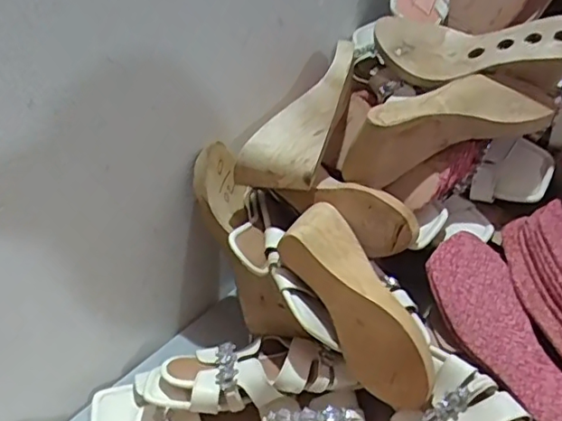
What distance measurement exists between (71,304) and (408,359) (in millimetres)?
337

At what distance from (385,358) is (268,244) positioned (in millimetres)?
172

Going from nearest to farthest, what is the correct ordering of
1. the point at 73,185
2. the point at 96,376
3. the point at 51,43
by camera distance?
the point at 51,43
the point at 73,185
the point at 96,376

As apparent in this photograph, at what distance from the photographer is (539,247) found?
589 mm

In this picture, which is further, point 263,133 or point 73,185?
point 263,133

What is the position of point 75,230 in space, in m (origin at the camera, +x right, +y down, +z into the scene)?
(-0.198, 0.020, 0.551)

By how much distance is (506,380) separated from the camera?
549mm

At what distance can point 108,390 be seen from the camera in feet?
2.089

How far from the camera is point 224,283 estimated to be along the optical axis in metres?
0.764

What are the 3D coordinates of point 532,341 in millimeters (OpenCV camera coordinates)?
(248, 128, 564)

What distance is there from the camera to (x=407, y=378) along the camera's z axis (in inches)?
21.57

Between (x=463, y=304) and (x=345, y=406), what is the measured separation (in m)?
0.161

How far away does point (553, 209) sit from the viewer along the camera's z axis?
60.7 centimetres

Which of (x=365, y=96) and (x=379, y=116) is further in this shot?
(x=365, y=96)

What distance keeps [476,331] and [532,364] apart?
0.194ft

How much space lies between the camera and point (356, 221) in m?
0.606

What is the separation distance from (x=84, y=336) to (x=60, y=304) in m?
0.062

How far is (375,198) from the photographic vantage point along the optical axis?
59.7cm

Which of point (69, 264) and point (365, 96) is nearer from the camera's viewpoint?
point (69, 264)

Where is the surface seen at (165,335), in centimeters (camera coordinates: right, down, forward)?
(-14.6, 15.9, 72.6)

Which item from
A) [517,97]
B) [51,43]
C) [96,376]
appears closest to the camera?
[51,43]

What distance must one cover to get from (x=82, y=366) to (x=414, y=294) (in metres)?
0.375

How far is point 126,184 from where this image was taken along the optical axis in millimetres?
583
